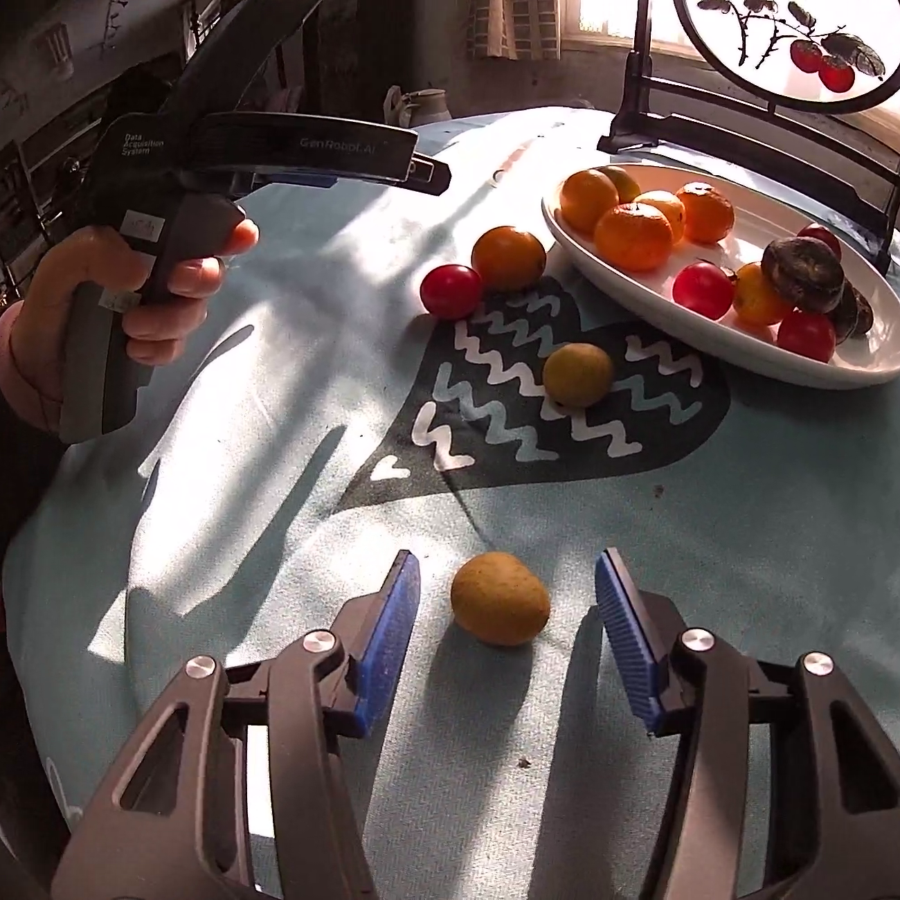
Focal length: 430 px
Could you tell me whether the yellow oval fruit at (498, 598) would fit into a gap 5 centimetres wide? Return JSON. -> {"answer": true}
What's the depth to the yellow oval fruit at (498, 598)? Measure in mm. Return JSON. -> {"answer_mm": 106}
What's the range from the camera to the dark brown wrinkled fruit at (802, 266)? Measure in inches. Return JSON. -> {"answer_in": 5.7}
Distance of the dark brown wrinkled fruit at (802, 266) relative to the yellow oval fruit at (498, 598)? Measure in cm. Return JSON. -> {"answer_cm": 18.3}
